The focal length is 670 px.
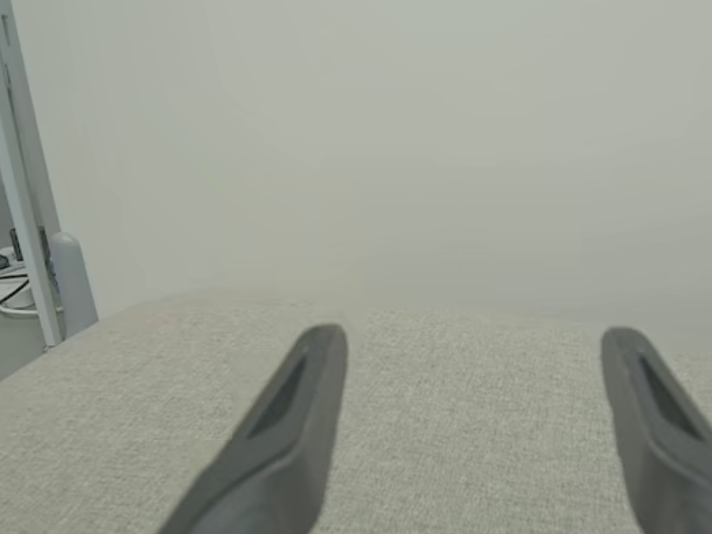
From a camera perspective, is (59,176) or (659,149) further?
(59,176)

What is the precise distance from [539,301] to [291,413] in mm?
690

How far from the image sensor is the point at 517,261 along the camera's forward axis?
738 millimetres

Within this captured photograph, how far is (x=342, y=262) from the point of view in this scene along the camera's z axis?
830 mm

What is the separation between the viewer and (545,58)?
2.115ft

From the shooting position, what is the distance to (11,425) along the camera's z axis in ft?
1.235

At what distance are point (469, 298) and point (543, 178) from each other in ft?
0.551

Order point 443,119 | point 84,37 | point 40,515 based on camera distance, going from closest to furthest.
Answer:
point 40,515
point 443,119
point 84,37

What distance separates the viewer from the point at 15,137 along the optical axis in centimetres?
100.5

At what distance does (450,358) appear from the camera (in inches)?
15.40

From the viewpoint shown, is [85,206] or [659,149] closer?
[659,149]

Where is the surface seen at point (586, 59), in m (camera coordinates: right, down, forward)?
(0.221, -0.202, 0.628)

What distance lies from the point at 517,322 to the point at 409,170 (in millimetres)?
352

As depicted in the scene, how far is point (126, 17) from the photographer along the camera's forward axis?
81.7cm

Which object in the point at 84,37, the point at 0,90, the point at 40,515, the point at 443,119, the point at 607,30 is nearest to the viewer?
the point at 40,515

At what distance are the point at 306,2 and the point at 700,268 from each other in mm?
493

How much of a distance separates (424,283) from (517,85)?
253 millimetres

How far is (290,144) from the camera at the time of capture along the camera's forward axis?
0.798 meters

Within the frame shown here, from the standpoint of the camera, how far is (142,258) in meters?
0.965

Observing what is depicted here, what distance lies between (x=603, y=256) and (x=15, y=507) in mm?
571

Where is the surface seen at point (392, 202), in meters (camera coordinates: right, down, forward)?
(0.044, -0.073, 0.772)

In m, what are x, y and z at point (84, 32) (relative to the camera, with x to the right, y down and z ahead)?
(-0.302, -0.268, 0.849)

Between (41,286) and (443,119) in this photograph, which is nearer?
(443,119)
